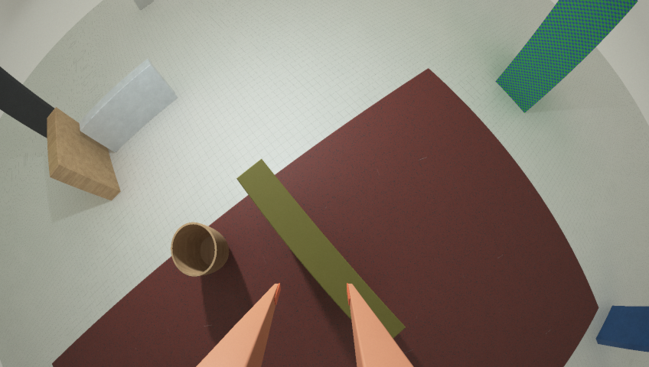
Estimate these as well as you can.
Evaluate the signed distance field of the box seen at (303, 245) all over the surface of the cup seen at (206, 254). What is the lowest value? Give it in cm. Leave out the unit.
8

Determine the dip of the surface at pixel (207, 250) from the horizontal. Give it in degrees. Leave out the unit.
0

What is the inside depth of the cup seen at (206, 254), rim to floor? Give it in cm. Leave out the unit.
7

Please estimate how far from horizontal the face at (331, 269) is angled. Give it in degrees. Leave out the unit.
0

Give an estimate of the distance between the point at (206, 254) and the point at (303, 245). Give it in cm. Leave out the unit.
24

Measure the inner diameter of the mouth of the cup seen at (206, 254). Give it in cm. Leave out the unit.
7

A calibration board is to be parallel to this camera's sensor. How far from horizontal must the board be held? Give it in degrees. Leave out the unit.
16

